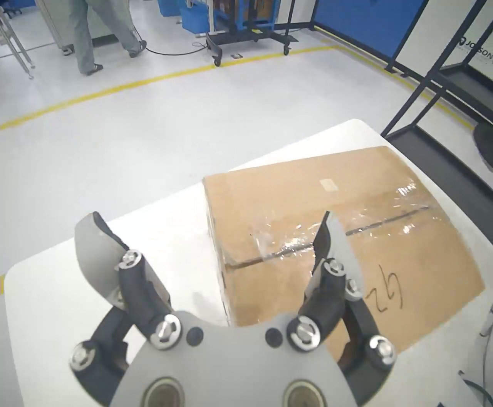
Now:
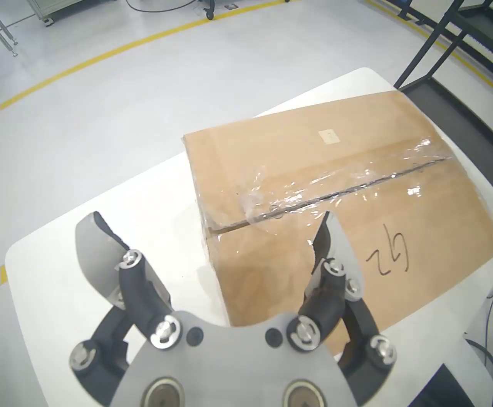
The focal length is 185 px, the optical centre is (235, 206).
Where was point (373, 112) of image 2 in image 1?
[366, 165]
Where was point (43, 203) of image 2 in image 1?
[39, 222]
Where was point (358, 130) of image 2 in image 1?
[353, 180]
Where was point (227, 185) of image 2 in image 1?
[241, 224]
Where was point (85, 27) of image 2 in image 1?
[102, 61]
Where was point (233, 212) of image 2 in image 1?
[247, 250]
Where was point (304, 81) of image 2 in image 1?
[300, 124]
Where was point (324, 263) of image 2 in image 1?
on the gripper
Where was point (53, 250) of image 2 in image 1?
[56, 274]
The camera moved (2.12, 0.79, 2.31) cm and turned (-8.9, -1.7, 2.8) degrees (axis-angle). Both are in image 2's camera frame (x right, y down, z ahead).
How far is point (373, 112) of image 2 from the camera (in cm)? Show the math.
Match in image 1: (366, 165)
Lens distortion: too large to triangulate
Depth by eye ≈ 22.2 cm
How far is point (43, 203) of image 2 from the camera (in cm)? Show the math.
Match in image 1: (39, 222)
Lens distortion: too large to triangulate
Depth by eye ≈ 99.5 cm
